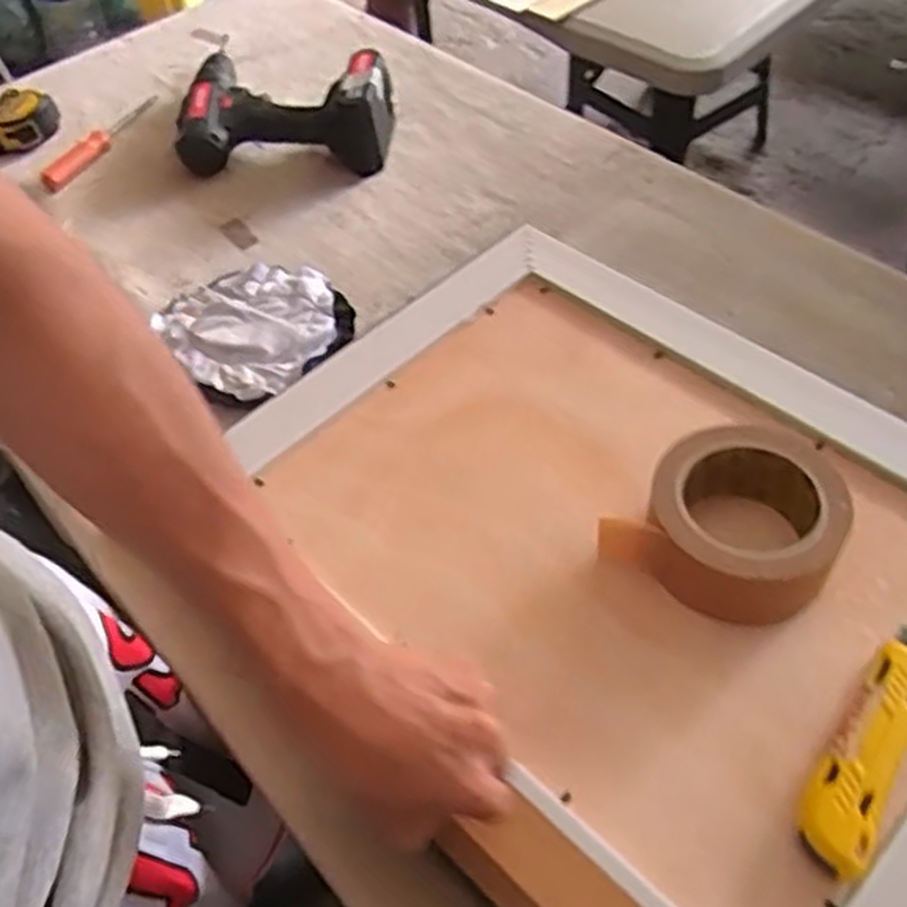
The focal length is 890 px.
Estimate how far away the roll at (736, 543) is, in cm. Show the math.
Edge pixels: (654, 470), (832, 571)
Physical span ≈ 12.0 cm
Span in the image = sqrt((832 - 654)^2 + (571 - 470)^2) = 205 px
Depth = focal length * physical span / span in the image = 890 * 12.0 / 205 = 52.1 cm
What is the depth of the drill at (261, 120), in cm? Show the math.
Edge pixels: (177, 116), (395, 115)
Physical span ≈ 21.7 cm
Span in the image = sqrt((395 - 177)^2 + (116 - 115)^2) = 218 px
Depth = focal length * physical span / span in the image = 890 * 21.7 / 218 = 88.6 cm
